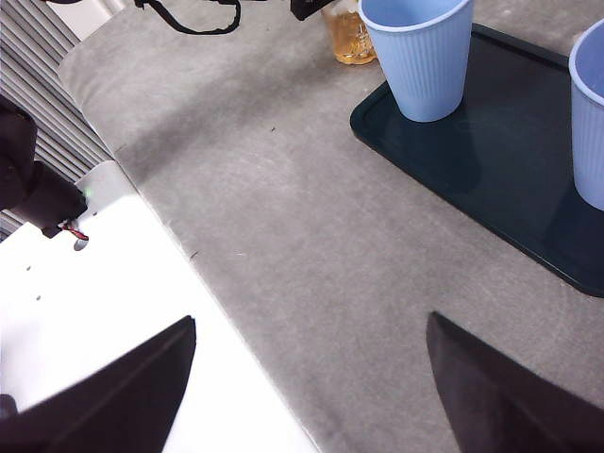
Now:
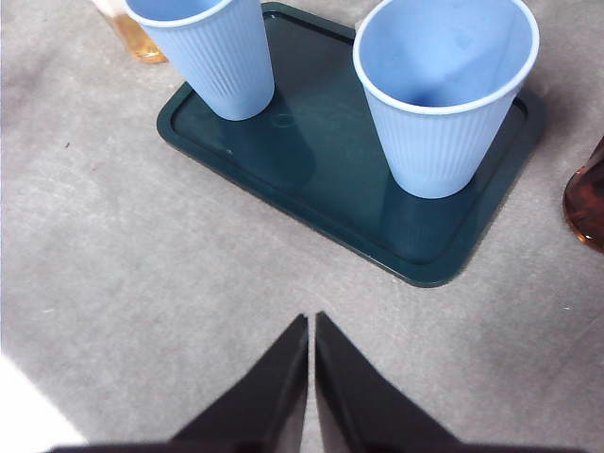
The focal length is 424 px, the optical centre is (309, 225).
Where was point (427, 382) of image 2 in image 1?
[584, 384]
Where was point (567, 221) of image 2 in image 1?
out of view
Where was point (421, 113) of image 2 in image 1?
out of view
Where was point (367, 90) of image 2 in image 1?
[578, 91]
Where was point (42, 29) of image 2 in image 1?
[263, 37]
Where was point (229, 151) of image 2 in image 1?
[410, 147]
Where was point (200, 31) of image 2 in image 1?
[415, 38]
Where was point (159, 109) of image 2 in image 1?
[353, 106]
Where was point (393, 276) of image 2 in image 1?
[561, 281]
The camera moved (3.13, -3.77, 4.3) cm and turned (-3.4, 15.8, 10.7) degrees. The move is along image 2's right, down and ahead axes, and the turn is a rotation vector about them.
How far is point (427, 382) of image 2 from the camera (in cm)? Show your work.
Match in image 1: (584, 384)
Lens distortion: small
Without the rotation = (584, 384) rotated by (3.4, -15.8, -10.7) degrees = (456, 302)
Shift in y = 302 - 382 = -80 px
Pixels from centre = 302 - 225 = 77 px
Depth = (focal length × move down - pixels from centre × move ahead) / shift = (424 × (-3.77) - 77 × 4.3) / (-80) = (-1598.48 - 331.1) / (-80) = -1929.58 / (-80) = 24.1 cm
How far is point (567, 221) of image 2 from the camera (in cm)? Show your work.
Match in image 1: out of view, so can't triangulate
Depth by eye ≈ 26.1 cm
